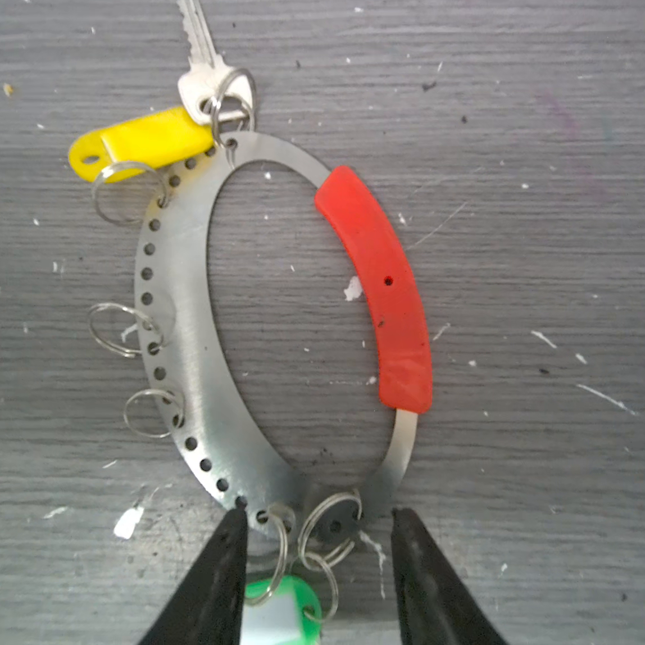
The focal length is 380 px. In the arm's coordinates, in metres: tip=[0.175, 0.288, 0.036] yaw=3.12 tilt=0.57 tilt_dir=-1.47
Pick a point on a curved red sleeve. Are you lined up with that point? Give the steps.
Curved red sleeve: pixel (376, 286)
Going straight down, the gripper lands at: (324, 486)
Error right in the image ~ 0.018 m
Error up in the image ~ 0.062 m
Image right, in the arm's axes = (cos(yaw), sin(yaw)) = (cos(3.12), sin(3.12)) = (-1.000, 0.022)
Image up, in the arm's axes = (-sin(yaw), cos(yaw)) = (-0.022, -1.000)
Move = error right * image right + error up * image up = 0.018 * (-1.000, 0.022) + 0.062 * (-0.022, -1.000) = (-0.019, -0.062) m
New position = tip + move = (0.175, 0.288) + (-0.019, -0.062) = (0.156, 0.226) m
Distance to move = sqrt((-0.019)**2 + (-0.062)**2) = 0.065 m
Lined up (within 0.02 m)? 0.065 >= 0.02, so no
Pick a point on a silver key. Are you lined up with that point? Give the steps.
Silver key: pixel (199, 58)
Going straight down, the gripper lands at: (324, 486)
Error right in the image ~ -0.044 m
Error up in the image ~ 0.141 m
Image right, in the arm's axes = (cos(yaw), sin(yaw)) = (cos(3.12), sin(3.12)) = (-1.000, 0.022)
Image up, in the arm's axes = (-sin(yaw), cos(yaw)) = (-0.022, -1.000)
Move = error right * image right + error up * image up = -0.044 * (-1.000, 0.022) + 0.141 * (-0.022, -1.000) = (0.041, -0.142) m
New position = tip + move = (0.175, 0.288) + (0.041, -0.142) = (0.216, 0.146) m
Distance to move = sqrt(0.041**2 + (-0.142)**2) = 0.148 m
Lined up (within 0.02 m)? 0.148 >= 0.02, so no
